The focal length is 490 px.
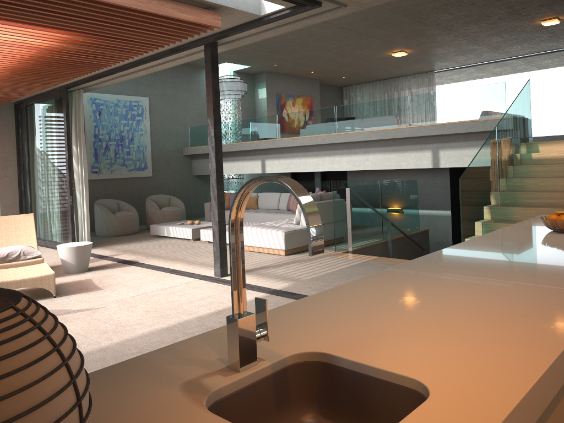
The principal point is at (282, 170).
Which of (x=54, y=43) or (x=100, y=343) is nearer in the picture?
(x=100, y=343)

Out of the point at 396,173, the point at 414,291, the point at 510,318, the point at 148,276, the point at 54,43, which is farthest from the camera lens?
the point at 396,173

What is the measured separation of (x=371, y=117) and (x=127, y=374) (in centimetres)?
875

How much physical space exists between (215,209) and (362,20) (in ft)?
19.6

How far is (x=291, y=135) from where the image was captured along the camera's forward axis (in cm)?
1092

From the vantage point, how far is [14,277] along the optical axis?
541 cm

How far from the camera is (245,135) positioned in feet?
39.2

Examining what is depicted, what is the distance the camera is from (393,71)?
1600 cm

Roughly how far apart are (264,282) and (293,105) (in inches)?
427

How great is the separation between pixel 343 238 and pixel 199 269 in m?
2.33

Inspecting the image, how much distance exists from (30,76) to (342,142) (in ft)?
18.4

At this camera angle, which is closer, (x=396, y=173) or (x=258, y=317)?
(x=258, y=317)

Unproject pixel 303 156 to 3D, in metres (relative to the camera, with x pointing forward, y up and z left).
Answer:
(10.80, 0.31, -0.48)

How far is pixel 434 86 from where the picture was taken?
16.2m

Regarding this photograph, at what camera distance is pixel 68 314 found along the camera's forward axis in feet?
15.9

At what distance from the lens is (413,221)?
366 inches

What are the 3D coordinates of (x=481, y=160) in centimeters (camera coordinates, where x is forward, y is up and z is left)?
(630, 14, -258)

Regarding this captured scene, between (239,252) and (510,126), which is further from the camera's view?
(510,126)

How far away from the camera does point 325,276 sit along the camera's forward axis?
5899mm

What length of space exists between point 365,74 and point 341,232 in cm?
992

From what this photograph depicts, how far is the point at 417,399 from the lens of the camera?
102 cm

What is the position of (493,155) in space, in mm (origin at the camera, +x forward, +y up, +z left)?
(6601, 204, -2865)

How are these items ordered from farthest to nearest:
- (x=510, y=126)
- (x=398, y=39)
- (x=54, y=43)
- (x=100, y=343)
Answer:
1. (x=398, y=39)
2. (x=510, y=126)
3. (x=54, y=43)
4. (x=100, y=343)
